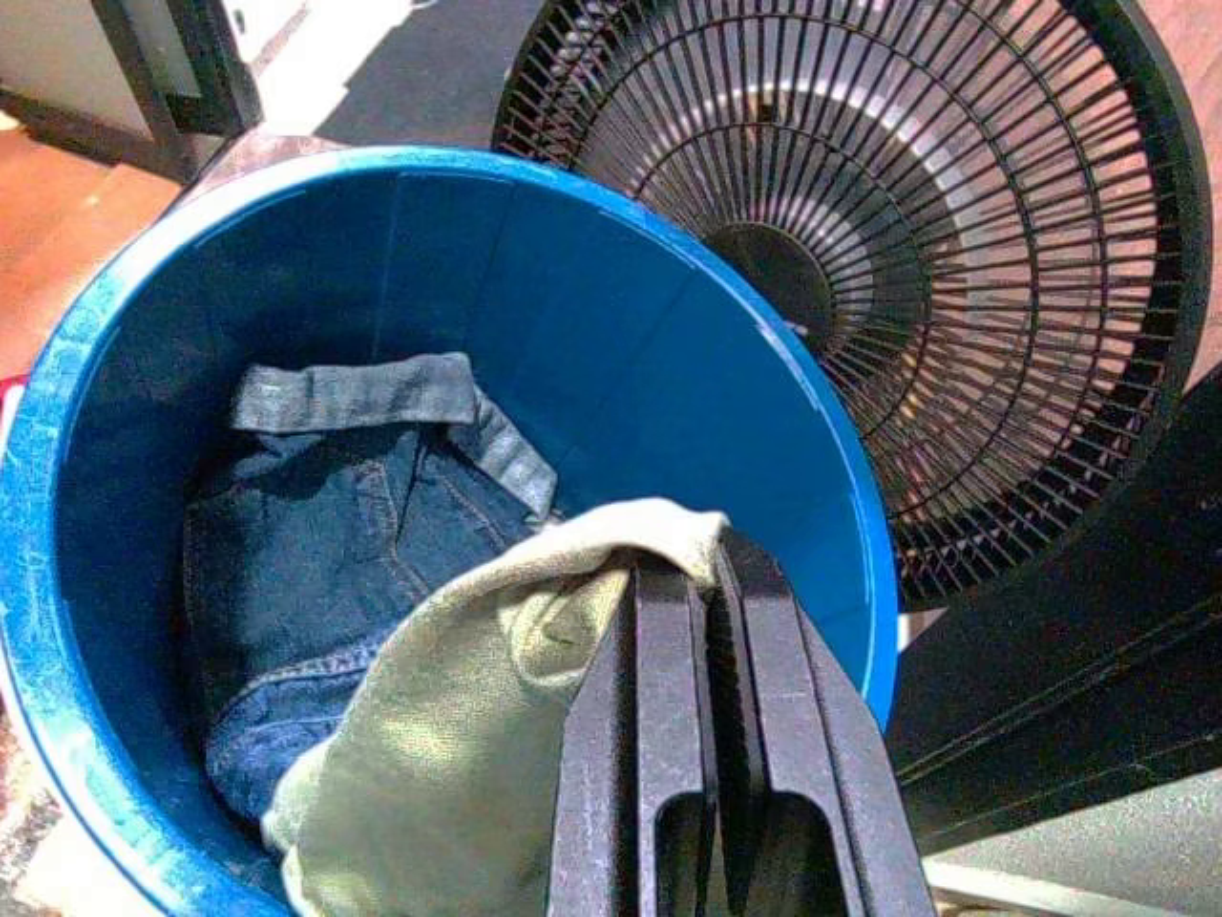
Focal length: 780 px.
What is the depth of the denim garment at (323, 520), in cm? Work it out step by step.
True size ≈ 18.6 cm
Edge pixels: (191, 659), (468, 370)
Size in pixels = √((468 - 191)² + (659 - 370)²) = 400 px
Distance = focal length · true size / size in pixels = 780 · 18.6 / 400 = 36.3 cm
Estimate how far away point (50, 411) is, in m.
0.218
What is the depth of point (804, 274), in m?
0.389
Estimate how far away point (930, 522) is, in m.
0.388
